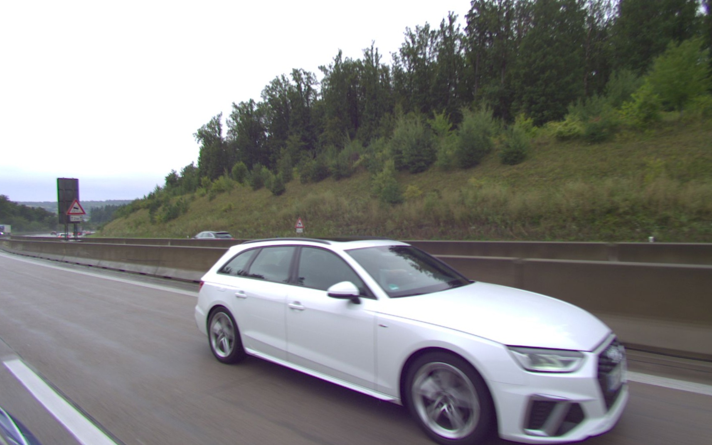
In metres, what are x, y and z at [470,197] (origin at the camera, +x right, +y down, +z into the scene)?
(9.10, -1.92, 33.31)

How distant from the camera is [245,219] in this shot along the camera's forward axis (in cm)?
5463

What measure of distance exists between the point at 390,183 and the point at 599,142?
18755 mm

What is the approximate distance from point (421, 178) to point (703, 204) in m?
23.7

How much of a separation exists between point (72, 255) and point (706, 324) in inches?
966

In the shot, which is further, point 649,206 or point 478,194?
point 478,194

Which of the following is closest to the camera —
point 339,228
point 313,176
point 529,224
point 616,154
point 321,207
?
point 529,224

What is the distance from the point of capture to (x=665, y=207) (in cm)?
2485

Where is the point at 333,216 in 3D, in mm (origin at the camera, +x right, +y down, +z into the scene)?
(-2410, -617, 43767)

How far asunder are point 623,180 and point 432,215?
13.1 m

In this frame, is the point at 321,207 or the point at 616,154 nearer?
the point at 616,154

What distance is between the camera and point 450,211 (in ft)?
108

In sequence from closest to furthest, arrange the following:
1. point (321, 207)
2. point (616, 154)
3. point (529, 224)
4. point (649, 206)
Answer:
point (649, 206) < point (529, 224) < point (616, 154) < point (321, 207)

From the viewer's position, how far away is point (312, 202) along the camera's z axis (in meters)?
47.6

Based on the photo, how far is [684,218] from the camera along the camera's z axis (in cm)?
2345

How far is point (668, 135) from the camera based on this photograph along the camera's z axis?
31.5m

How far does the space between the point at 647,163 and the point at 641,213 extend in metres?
5.76

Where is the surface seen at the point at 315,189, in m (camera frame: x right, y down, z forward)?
(-5.42, -4.33, 55.36)

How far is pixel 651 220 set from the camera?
2460 cm

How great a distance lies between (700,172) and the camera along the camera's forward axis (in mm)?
26540

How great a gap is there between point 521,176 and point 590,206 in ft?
27.6

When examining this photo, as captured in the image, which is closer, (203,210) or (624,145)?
(624,145)

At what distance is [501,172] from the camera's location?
3710cm
